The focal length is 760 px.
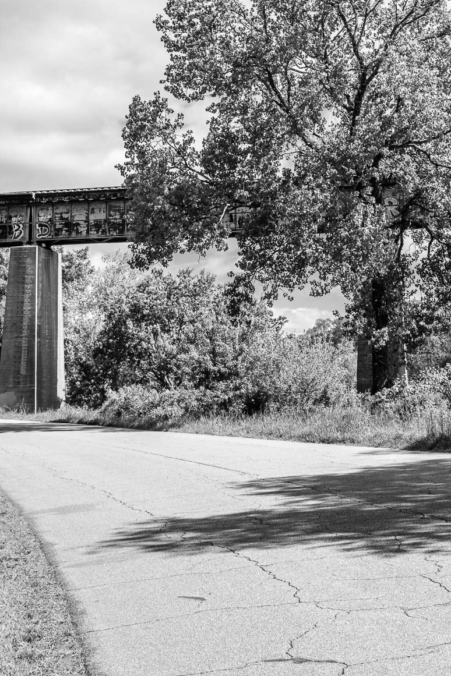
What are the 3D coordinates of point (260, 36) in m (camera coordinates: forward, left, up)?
(23.31, -1.07, 9.28)

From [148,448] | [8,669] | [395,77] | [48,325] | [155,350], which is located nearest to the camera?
[8,669]

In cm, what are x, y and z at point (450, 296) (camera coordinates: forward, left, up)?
(2298, -685, 126)

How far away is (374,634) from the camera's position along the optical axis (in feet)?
13.1

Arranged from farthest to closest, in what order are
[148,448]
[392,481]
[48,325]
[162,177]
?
[48,325] → [162,177] → [148,448] → [392,481]

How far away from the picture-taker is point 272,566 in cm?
557

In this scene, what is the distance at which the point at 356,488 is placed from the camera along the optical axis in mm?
8583

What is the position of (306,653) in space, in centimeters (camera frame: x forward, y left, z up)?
(383, -41, -160)

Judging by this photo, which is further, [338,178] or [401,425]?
[338,178]

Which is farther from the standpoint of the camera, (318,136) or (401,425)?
(318,136)

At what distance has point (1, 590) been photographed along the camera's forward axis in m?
5.50

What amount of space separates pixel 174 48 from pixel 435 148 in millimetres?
9163

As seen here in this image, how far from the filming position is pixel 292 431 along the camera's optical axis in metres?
18.1

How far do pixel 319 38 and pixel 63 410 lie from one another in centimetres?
2026

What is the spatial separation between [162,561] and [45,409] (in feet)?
120

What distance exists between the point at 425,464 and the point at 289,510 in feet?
12.0

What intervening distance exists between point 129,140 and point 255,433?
451 inches

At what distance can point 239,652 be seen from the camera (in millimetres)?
3922

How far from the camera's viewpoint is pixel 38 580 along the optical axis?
581 cm

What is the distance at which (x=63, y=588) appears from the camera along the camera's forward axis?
5.53 metres

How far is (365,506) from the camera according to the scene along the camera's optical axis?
7412 millimetres

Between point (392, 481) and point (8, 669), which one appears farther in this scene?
point (392, 481)

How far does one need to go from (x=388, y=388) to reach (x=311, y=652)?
61.2ft
